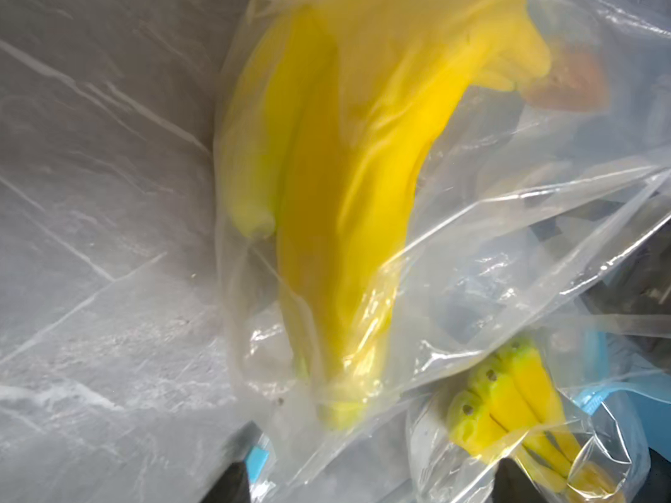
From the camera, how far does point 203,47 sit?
0.546ft

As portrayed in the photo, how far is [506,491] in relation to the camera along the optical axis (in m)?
0.087

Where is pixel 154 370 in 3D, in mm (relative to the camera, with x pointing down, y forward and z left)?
(47, 189, 75)

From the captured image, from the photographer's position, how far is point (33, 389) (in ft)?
0.539

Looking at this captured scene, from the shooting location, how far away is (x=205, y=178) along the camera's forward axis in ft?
0.591

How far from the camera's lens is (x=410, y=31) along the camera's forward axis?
0.370 feet

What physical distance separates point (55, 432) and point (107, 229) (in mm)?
75

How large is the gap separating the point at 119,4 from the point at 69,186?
0.196ft

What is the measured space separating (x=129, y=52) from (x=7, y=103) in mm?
39

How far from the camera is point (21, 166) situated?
0.145m

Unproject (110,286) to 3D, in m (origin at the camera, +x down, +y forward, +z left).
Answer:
(0.012, 0.170, 0.084)

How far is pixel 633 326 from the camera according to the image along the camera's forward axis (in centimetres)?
17.8

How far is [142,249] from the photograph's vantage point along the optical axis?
173 millimetres

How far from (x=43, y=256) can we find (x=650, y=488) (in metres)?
0.463

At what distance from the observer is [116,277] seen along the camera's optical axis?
0.170 meters

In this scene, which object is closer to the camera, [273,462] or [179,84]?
[179,84]

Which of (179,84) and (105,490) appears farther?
(105,490)

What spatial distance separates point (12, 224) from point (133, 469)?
10.9 centimetres

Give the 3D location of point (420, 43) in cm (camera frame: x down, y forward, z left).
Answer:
(-5.2, 11.1, -2.3)

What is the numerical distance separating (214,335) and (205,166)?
0.072 meters

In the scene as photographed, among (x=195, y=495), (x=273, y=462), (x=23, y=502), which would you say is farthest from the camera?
(x=273, y=462)

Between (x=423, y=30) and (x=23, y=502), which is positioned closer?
(x=423, y=30)

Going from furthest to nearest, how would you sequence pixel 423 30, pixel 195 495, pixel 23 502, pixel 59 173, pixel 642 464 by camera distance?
pixel 642 464 > pixel 195 495 > pixel 23 502 > pixel 59 173 > pixel 423 30
